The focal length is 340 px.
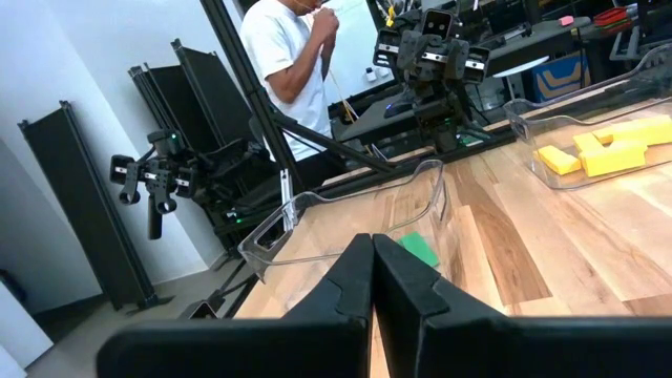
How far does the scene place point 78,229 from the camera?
2.78 meters

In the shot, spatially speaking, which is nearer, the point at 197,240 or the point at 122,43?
the point at 122,43

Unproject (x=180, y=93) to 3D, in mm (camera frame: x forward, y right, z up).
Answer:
(2712, -1306, 772)

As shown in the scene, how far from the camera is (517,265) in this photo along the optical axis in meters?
0.36

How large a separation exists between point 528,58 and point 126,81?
2.79 meters

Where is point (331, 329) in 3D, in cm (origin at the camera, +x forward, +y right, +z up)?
(3.5, -0.1, -1.4)

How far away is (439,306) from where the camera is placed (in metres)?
0.06

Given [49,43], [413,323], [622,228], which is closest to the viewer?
[413,323]

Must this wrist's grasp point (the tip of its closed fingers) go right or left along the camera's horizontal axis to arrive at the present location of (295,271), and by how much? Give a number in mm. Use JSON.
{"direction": "left", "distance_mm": 62}

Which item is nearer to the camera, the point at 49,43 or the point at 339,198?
the point at 339,198

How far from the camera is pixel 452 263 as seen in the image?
1.366ft

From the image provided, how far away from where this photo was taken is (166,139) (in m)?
0.82

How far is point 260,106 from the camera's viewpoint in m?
0.75

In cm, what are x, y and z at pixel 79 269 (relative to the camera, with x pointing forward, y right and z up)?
(312.0, -244.4, -73.0)

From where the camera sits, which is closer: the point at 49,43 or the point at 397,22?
the point at 397,22

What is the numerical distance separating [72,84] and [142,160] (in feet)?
7.58

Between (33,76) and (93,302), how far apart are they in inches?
85.00

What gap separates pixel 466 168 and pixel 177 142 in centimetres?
68.3

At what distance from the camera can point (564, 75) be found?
8.475 feet

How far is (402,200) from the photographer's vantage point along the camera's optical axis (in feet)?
2.15

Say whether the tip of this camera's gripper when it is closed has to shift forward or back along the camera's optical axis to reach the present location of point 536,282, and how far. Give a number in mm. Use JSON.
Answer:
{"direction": "forward", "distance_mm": 223}

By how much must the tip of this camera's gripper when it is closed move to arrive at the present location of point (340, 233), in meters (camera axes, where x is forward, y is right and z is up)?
(0.519, -0.015, -0.061)

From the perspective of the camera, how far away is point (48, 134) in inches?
99.76

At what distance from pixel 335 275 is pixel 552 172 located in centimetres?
53.9

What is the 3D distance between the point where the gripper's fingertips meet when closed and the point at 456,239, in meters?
0.38

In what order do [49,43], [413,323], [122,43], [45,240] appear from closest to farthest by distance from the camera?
[413,323], [49,43], [122,43], [45,240]

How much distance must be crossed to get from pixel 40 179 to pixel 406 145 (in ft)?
10.36
